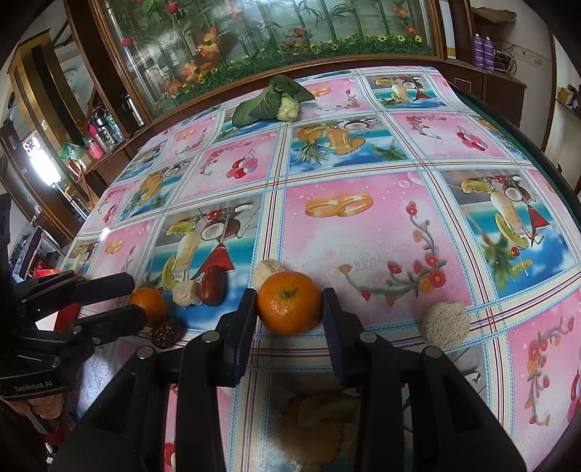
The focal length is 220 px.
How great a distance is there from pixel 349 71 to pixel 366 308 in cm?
44.3

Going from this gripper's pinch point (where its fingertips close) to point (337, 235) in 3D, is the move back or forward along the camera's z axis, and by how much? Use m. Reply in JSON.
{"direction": "forward", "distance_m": 0.025}

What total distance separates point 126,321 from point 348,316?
4.99 inches

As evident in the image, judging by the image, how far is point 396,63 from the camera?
2.460 ft

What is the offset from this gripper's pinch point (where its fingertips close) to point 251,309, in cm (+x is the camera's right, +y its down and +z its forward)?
(-1.8, -0.4, -2.8)

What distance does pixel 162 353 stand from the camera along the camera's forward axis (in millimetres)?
69

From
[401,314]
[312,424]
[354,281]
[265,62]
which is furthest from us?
[265,62]

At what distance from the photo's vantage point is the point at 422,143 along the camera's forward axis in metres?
0.20

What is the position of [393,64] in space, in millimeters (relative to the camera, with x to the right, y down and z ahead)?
(527, -871, 760)

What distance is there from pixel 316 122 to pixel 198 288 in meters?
0.27

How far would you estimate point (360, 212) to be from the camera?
161mm

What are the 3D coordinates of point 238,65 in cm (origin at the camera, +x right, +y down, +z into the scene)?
(-27.1, -94.8, 92.6)

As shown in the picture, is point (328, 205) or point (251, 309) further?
point (328, 205)

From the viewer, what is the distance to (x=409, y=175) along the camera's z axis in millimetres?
172

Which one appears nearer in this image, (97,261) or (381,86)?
(97,261)

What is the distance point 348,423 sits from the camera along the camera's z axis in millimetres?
80

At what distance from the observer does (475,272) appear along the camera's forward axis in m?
0.10

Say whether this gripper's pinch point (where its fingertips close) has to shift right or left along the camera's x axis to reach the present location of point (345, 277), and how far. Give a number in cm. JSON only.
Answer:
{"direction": "right", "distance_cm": 3.5}

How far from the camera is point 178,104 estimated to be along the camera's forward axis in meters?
1.05

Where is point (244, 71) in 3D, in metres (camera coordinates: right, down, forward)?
(-0.230, -0.904, 0.938)

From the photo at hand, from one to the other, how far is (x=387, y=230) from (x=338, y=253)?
3.9cm

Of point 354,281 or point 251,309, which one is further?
point 354,281

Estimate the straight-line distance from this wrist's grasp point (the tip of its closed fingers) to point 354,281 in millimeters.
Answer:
41

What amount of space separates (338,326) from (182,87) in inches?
56.50

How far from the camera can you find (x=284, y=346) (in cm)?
11.7

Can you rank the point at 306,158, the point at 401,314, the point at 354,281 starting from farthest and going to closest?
the point at 306,158, the point at 354,281, the point at 401,314

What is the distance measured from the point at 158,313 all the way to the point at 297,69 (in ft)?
3.77
